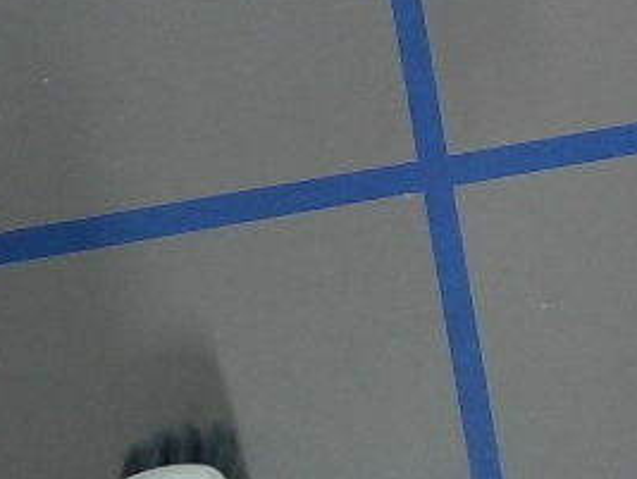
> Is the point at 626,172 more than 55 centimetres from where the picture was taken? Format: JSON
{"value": false}
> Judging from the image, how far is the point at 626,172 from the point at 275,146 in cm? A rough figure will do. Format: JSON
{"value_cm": 11}
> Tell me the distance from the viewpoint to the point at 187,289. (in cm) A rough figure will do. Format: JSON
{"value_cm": 35}
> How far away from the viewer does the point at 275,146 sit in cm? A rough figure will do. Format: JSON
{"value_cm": 35}
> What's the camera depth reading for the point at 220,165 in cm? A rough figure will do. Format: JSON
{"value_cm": 35}
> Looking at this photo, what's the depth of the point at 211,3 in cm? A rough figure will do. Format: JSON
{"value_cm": 35}
